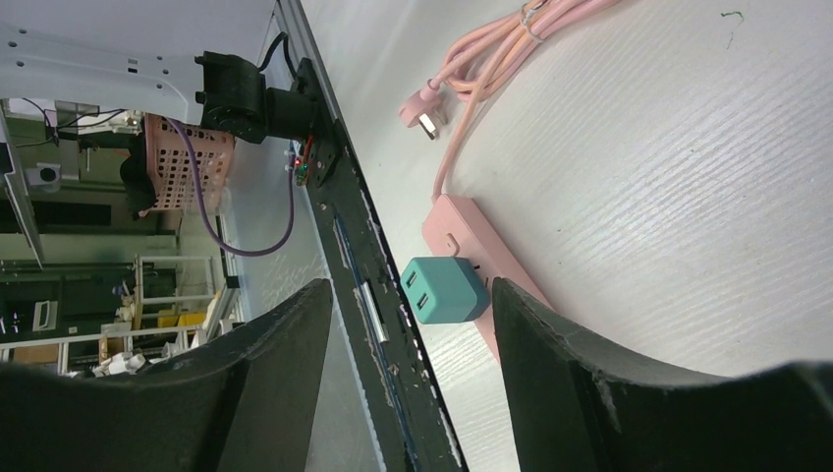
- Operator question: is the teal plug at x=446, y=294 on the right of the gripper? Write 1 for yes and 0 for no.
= 1
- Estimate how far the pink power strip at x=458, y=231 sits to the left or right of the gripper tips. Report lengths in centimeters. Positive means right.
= +3.3
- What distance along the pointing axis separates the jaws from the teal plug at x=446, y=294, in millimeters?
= 56
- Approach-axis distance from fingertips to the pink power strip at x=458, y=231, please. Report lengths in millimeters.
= 116
